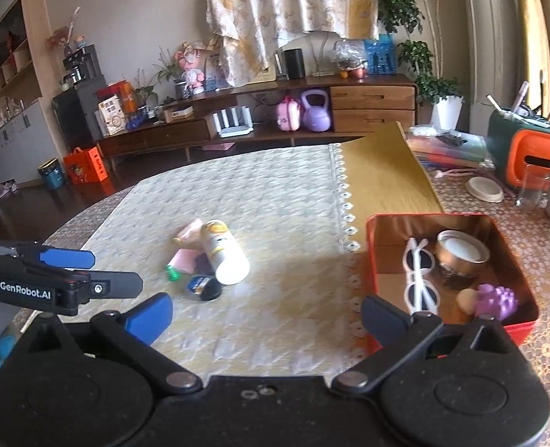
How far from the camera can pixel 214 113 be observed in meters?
1.918

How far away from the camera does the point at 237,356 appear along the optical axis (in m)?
0.293

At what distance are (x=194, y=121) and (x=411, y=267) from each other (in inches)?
74.31

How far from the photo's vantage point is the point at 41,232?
171.2 centimetres

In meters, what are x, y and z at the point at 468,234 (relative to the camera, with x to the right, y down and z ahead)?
(0.271, 0.014, 0.340)

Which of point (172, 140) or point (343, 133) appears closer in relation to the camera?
point (343, 133)

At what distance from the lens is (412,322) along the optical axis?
0.279 ft

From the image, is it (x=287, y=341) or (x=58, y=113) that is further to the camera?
(x=58, y=113)

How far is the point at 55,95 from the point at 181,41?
1592 millimetres

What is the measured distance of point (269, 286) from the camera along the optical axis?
1.223ft

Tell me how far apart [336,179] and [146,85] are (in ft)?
7.426

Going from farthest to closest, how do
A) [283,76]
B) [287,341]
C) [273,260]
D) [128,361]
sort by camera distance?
1. [283,76]
2. [273,260]
3. [287,341]
4. [128,361]

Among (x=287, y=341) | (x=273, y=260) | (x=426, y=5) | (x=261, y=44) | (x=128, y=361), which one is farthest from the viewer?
(x=261, y=44)

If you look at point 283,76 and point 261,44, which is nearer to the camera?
point 261,44

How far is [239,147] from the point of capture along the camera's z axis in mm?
2139

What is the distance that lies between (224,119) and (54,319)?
2.089m

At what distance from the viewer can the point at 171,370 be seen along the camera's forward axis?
0.057 m

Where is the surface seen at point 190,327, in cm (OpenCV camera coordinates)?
(-10.5, 12.9, 33.2)

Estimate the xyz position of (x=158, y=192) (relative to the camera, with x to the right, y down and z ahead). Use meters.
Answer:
(-0.283, -0.077, 0.664)

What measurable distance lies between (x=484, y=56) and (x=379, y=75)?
726 millimetres

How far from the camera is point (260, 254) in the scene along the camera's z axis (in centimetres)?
42.6

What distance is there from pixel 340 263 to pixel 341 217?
0.105 m

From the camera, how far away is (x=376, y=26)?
4.444 ft
